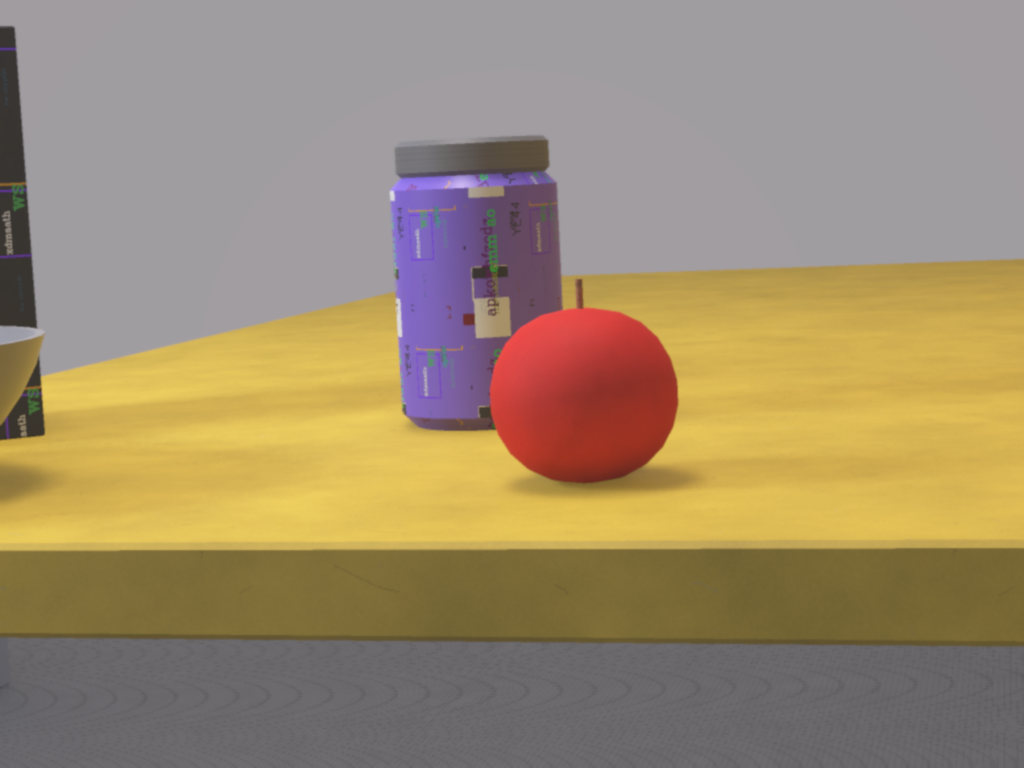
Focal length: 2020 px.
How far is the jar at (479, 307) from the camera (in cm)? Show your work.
Physical span ≈ 12.0 cm
Endpoints: (470, 138), (486, 429)
Span in pixels = √((486 − 470)² + (429 − 138)²) = 291 px
Distance = focal length × physical span / span in pixels = 2020 × 12.0 / 291 = 83.3 cm
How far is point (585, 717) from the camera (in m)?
3.486
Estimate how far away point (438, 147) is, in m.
0.825
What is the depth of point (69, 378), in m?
1.162
